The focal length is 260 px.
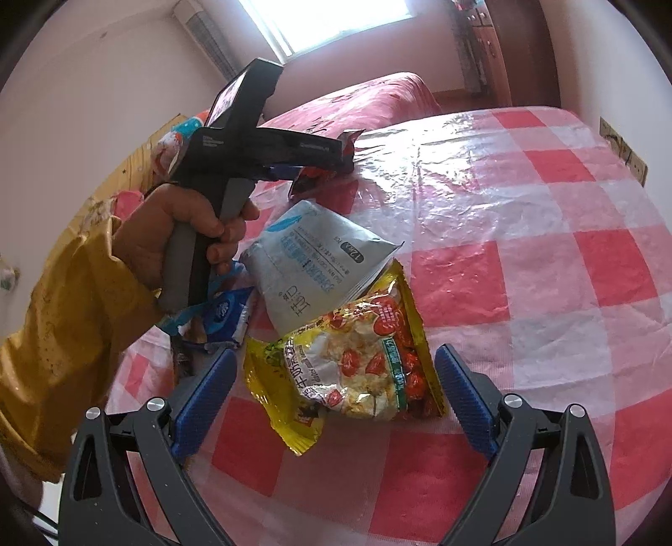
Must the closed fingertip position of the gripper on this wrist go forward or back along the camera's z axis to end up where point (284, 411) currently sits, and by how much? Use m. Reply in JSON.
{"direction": "back", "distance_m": 0.025}

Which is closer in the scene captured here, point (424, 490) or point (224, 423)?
point (424, 490)

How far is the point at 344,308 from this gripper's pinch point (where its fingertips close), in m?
0.022

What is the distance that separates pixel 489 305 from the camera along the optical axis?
0.120 meters

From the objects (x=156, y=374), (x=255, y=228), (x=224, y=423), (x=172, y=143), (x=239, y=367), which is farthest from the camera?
(x=172, y=143)

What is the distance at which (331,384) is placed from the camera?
10.1cm

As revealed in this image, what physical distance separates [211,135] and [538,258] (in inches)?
8.66

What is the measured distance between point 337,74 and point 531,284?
8.878 ft

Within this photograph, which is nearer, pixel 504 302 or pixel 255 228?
pixel 504 302

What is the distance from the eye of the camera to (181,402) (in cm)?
6.9

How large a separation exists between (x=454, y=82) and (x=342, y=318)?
2.559 metres

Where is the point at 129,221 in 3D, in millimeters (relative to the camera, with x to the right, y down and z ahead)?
(-155, -42, 142)

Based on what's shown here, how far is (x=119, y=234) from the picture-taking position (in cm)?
14.1

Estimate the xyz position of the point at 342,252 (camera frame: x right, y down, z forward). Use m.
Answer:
(0.002, -0.017, 0.166)

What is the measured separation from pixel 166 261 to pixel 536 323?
0.235m

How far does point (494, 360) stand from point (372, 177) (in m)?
0.207

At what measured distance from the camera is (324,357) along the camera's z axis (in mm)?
109

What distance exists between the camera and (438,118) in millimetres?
279

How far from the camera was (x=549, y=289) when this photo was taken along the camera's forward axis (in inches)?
4.18

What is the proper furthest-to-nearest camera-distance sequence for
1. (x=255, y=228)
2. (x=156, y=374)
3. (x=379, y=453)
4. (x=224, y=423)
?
(x=255, y=228)
(x=156, y=374)
(x=224, y=423)
(x=379, y=453)

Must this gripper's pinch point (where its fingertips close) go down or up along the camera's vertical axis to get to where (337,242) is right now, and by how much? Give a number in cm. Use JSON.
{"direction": "up", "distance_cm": 6.0}

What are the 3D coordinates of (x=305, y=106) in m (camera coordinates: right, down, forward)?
(-0.210, -1.100, 1.385)

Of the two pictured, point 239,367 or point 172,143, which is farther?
point 172,143

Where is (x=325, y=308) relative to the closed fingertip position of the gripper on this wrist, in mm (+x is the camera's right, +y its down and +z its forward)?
(-9, -18, 21)

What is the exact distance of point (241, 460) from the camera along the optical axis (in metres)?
0.123

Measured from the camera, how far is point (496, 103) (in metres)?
1.280

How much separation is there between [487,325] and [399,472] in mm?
84
